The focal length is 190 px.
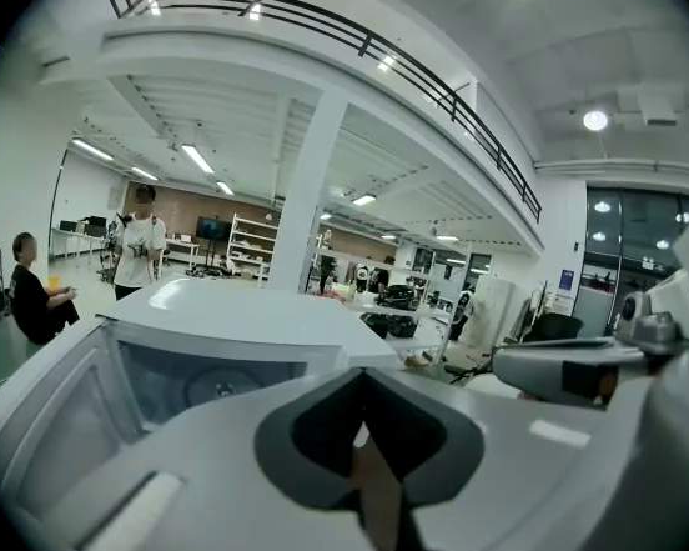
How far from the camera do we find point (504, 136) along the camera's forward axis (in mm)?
2340

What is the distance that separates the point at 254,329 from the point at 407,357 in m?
2.42

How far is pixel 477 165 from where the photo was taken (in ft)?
5.50

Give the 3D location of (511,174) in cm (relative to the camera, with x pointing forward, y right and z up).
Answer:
(238.4, 291.0, 183.9)

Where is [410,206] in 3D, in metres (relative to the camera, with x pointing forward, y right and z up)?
(3.588, 1.322, 1.419)

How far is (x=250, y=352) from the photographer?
0.734 feet

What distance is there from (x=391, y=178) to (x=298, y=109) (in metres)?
1.65

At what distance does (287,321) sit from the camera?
311mm

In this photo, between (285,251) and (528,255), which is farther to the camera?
(528,255)

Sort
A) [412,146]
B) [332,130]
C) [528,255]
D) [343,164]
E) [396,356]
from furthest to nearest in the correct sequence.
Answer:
[528,255], [343,164], [412,146], [332,130], [396,356]

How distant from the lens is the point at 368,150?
2.12 metres

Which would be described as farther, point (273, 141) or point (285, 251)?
point (273, 141)

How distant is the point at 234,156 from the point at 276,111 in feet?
7.09

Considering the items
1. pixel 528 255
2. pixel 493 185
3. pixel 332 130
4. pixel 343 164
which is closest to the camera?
pixel 332 130

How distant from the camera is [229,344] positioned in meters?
0.21

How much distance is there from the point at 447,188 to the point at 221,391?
122.77 inches

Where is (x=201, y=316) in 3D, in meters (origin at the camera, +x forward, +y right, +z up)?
(0.238, -0.207, -0.058)

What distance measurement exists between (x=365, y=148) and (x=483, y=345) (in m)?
4.82

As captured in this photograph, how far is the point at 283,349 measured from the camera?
239 mm

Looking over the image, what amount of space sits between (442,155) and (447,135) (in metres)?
0.21

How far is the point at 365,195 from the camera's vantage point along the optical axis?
291.7cm

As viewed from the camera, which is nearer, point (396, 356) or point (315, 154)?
point (396, 356)

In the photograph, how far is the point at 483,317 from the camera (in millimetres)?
3876
